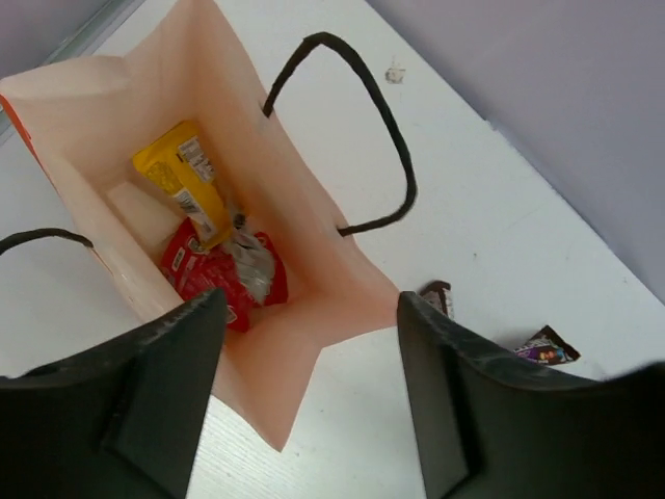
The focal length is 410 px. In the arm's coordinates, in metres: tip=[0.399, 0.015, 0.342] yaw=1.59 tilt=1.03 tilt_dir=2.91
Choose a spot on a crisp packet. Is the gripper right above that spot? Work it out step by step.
Crisp packet: pixel (245, 265)
Spot straight below the gripper: (210, 294)
Gap right in the picture ≈ 0.034 m
Gap up in the picture ≈ 0.031 m
Picture right, in the arm's axes = (cos(yaw), sin(yaw)) = (cos(1.59), sin(1.59)) = (-0.019, 1.000)
Picture up, in the arm's axes = (-sin(yaw), cos(yaw)) = (-1.000, -0.019)
Move = gap right × picture right + gap up × picture up = 0.034 × (-0.019, 1.000) + 0.031 × (-1.000, -0.019) = (-0.032, 0.033) m
New position = tip + move = (0.399, 0.015) + (-0.032, 0.033) = (0.367, 0.048) m
Distance to move = √((-0.032)² + 0.033²) = 0.046 m
Lined up (within 0.02 m)? 0.046 ≥ 0.02, so no
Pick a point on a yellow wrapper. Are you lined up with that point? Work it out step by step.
Yellow wrapper: pixel (174, 163)
Spot straight below the gripper: (210, 294)
Gap right in the picture ≈ -0.044 m
Gap up in the picture ≈ 0.118 m
Picture right, in the arm's axes = (cos(yaw), sin(yaw)) = (cos(1.59), sin(1.59)) = (-0.019, 1.000)
Picture up, in the arm's axes = (-sin(yaw), cos(yaw)) = (-1.000, -0.019)
Move = gap right × picture right + gap up × picture up = -0.044 × (-0.019, 1.000) + 0.118 × (-1.000, -0.019) = (-0.117, -0.046) m
New position = tip + move = (0.399, 0.015) + (-0.117, -0.046) = (0.282, -0.031) m
Distance to move = √((-0.117)² + (-0.046)²) = 0.126 m
Lined up (within 0.02 m)? 0.126 ≥ 0.02, so no
